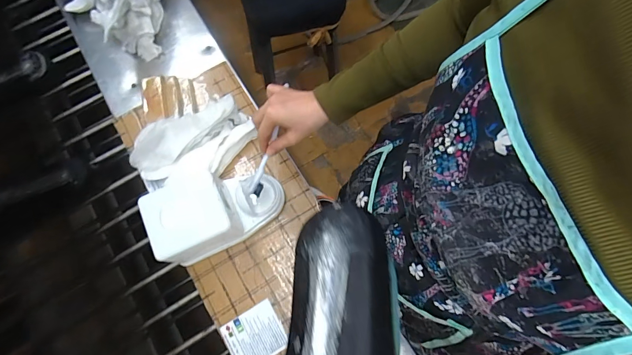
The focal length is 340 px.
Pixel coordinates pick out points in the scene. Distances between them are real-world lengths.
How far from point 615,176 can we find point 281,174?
472 millimetres

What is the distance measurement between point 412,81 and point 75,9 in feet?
2.23

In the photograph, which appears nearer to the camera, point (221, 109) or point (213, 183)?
point (213, 183)

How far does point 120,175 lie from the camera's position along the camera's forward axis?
0.66 metres

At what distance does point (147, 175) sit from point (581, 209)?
575 millimetres

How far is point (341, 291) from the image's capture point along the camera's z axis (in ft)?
0.70

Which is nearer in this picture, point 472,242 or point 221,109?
point 472,242

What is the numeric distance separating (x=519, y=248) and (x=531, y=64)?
0.11 metres

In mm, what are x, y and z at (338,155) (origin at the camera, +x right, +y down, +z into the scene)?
(93, -93, 1430)

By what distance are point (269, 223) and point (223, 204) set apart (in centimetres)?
10.9

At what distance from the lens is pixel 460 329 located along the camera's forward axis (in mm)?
360

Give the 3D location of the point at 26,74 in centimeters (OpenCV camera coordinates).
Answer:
(-55.6, -19.8, 65.5)

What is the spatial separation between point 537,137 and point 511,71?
4.4cm

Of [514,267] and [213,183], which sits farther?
[213,183]

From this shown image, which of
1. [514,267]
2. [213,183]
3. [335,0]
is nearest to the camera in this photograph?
[514,267]

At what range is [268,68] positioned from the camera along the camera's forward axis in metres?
1.30

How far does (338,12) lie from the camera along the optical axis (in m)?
1.03

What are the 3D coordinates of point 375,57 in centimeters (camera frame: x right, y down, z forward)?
(7.8, -15.6, 44.6)

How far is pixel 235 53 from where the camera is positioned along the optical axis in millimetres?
1623

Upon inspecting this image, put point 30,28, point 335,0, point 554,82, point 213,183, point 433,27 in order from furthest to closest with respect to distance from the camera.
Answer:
1. point 335,0
2. point 30,28
3. point 213,183
4. point 433,27
5. point 554,82

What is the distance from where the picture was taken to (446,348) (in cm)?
39.9

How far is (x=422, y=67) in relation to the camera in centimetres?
44.0

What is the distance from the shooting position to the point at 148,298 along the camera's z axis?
33.18 inches
